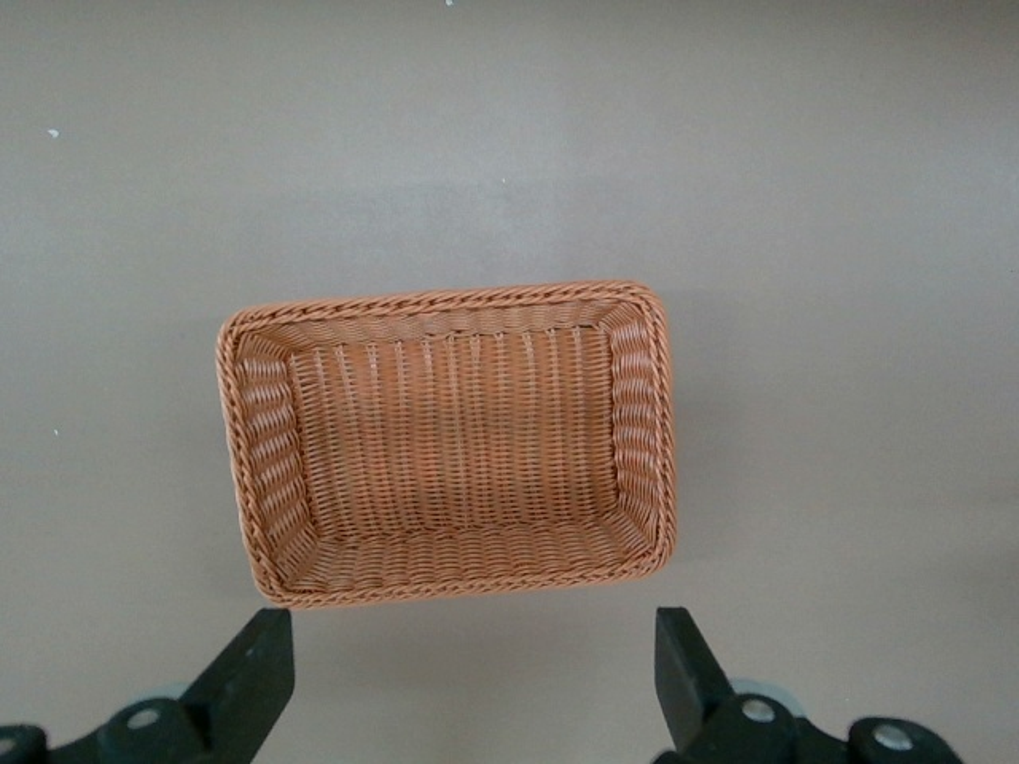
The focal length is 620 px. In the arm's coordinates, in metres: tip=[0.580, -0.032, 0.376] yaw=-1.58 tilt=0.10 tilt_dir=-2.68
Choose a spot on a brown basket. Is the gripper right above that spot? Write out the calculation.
Brown basket: pixel (257, 479)
Where the gripper would land: (482, 384)
Offset right in the image: about -0.177 m
Offset up in the image: about -0.061 m
Image right, in the arm's axes = (cos(yaw), sin(yaw)) = (cos(-1.58), sin(-1.58)) = (-0.009, -1.000)
Image up, in the arm's axes = (-sin(yaw), cos(yaw)) = (1.000, -0.009)
Move = offset right * image right + offset up * image up = -0.177 * (-0.009, -1.000) + (-0.061) * (1.000, -0.009) = (-0.059, 0.178) m
Target = tip + move = (0.580, -0.032) + (-0.059, 0.178) = (0.521, 0.146) m
Length of the move = sqrt((-0.059)^2 + 0.178^2) = 0.188 m
Lined up (within 0.02 m)? 0.188 >= 0.02, so no
